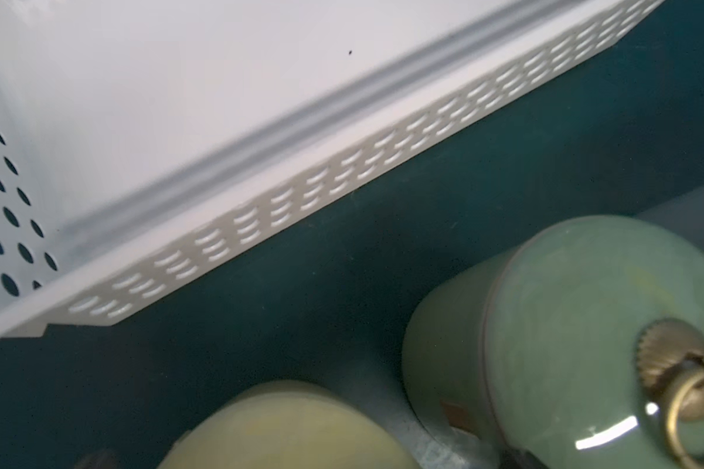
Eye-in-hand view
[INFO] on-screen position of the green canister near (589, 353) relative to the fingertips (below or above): above
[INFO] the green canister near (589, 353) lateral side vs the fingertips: right
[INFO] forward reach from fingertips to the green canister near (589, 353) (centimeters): 1.1
